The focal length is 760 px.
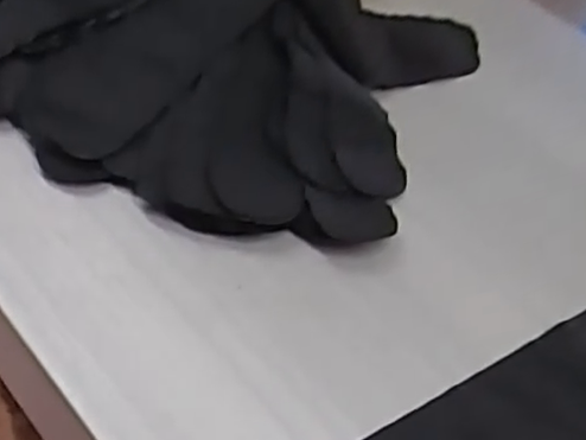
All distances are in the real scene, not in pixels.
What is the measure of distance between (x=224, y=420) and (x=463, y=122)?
0.352m

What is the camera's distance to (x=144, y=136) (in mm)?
561

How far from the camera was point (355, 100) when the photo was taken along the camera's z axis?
60.8cm

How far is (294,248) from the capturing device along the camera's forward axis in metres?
0.537

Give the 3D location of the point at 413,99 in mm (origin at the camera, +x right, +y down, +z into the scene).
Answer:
(94, -96, 682)

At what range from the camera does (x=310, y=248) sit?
53.7 centimetres

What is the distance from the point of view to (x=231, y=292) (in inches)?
19.43

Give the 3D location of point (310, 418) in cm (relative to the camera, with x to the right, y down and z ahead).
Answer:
(1.0, 11.6, 44.0)

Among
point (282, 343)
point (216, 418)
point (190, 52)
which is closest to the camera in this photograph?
point (216, 418)

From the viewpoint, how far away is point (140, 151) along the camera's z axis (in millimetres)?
553

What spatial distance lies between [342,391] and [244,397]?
0.059 metres

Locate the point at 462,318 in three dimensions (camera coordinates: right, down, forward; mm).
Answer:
(106, 65, 512)

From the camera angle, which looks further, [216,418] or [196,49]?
[196,49]

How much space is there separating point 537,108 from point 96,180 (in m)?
0.366

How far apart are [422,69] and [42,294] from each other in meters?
0.392

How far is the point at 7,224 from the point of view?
1.639ft

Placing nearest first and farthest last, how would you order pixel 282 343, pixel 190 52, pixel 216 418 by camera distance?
pixel 216 418
pixel 282 343
pixel 190 52

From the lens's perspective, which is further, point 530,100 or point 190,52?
point 530,100

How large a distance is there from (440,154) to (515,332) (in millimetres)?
175

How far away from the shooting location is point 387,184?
22.83 inches

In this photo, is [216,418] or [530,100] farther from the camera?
[530,100]

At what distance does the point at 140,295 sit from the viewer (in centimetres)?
47.9

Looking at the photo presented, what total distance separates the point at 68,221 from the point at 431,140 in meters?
0.300
